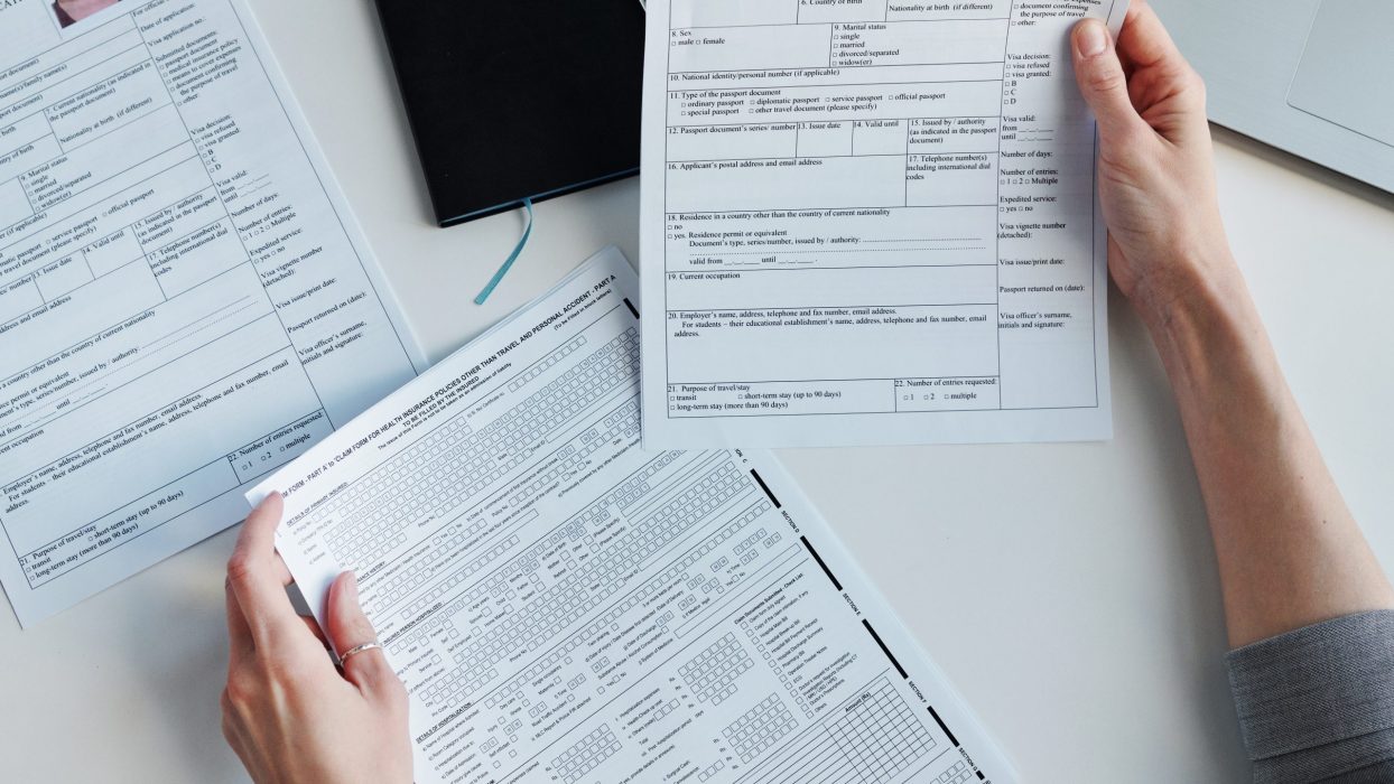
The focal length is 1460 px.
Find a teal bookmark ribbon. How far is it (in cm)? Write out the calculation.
Position in the image: (509, 259)
Edges: (483, 304), (531, 199)
Apparent size = √((531 − 483)² + (304 − 199)²) = 115 px
Actual size ≈ 5.2 cm
Distance = focal length × actual size / apparent size = 1460 × 5.2 / 115 = 66.0 cm
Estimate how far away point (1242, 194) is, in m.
0.67
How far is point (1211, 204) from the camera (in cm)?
64.7
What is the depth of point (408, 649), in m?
0.64
